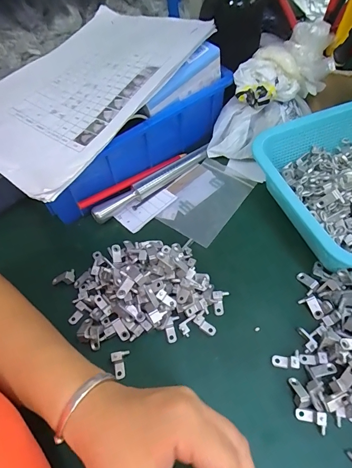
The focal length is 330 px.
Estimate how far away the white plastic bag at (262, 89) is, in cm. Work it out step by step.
Endpoints: (207, 151), (329, 31)
Actual size ≈ 22.5 cm
Size in pixels = √((329 − 207)² + (151 − 31)²) = 171 px
Depth = focal length × actual size / size in pixels = 330 × 22.5 / 171 = 43.4 cm
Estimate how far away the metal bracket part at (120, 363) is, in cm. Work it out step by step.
Endpoints: (120, 350), (119, 380)
Actual size ≈ 2.8 cm
Size in pixels = √((120 − 119)² + (380 − 350)²) = 30 px
Depth = focal length × actual size / size in pixels = 330 × 2.8 / 30 = 30.8 cm
